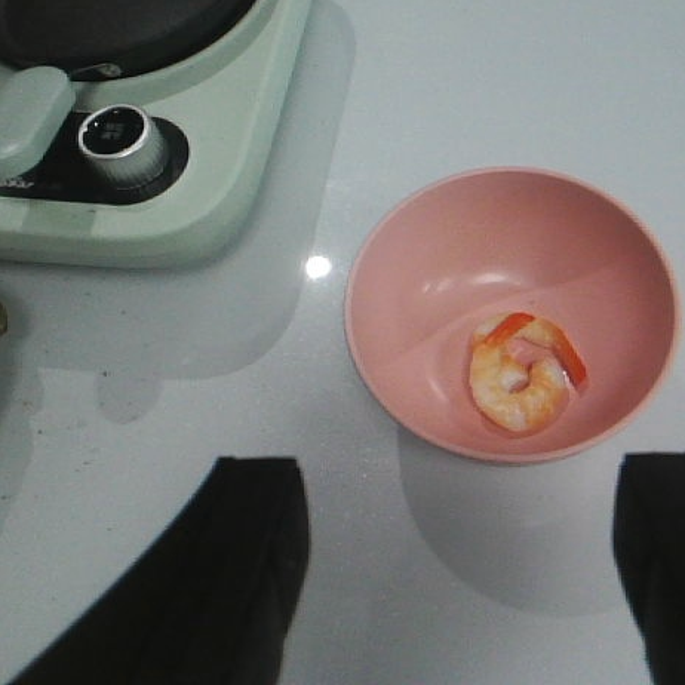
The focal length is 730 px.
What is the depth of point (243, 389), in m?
0.345
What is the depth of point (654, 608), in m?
0.094
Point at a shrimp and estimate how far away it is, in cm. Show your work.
Position in the image: (519, 396)
Opposite edges: (478, 327), (561, 410)
Size in pixels = √((561 − 478)² + (410 − 327)²) = 117 px
Real size ≈ 5.3 cm
Depth = focal length × real size / size in pixels = 730 × 5.3 / 117 = 33.1 cm
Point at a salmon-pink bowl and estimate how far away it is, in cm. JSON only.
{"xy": [487, 243], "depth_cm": 34.0}
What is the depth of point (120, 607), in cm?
8.0
